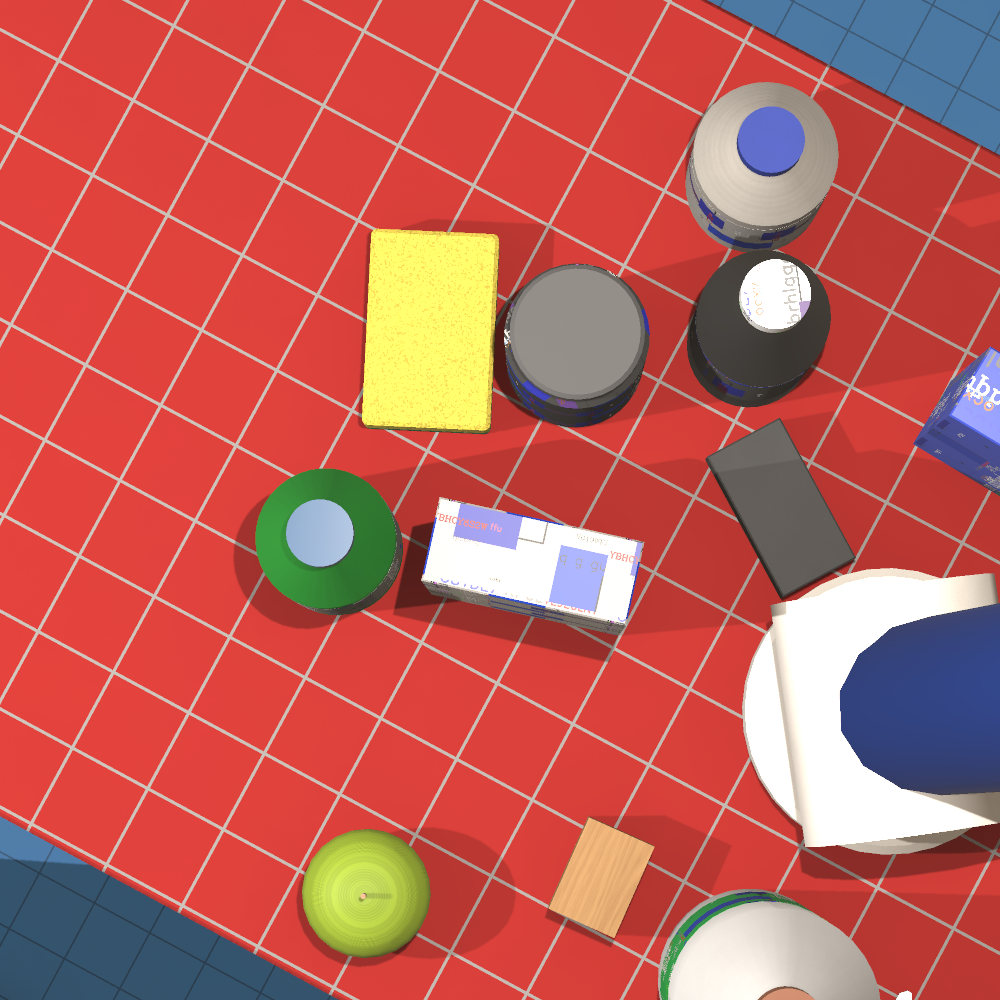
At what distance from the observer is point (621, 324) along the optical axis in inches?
73.28

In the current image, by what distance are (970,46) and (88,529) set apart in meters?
1.152

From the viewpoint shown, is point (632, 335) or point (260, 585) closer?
point (632, 335)

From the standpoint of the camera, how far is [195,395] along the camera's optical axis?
2.002 m

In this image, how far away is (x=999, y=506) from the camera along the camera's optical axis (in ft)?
6.547

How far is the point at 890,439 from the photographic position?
1998 mm

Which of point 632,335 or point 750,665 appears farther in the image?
point 750,665

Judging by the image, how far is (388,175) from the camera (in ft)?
6.586

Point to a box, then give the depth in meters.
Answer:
(531, 566), 1.819 meters

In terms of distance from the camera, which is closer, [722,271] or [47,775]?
[722,271]

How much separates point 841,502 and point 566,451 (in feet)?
0.442

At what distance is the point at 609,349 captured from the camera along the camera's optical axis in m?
1.861

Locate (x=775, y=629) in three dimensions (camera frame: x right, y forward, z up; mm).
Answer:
(126, 1895, -59)

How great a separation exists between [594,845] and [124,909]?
1035 millimetres

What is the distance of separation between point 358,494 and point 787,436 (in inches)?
8.83

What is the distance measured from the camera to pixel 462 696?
1.993 m

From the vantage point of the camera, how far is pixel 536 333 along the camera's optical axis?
1.861m

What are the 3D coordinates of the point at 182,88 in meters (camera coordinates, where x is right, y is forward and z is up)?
(-0.154, 2.011, 0.200)
